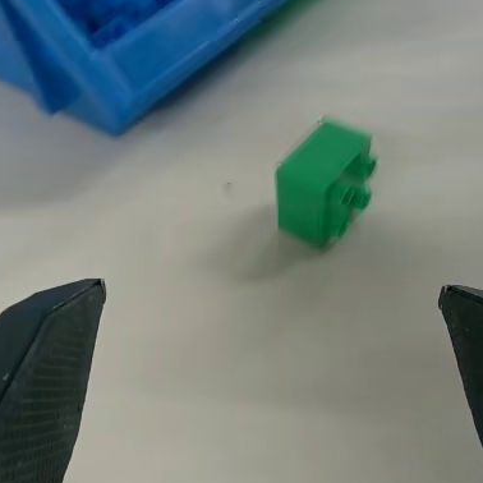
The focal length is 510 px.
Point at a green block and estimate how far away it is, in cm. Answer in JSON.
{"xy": [321, 179], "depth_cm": 16.8}
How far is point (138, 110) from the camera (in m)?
0.216
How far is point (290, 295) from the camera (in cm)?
17.2
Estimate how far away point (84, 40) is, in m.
0.205
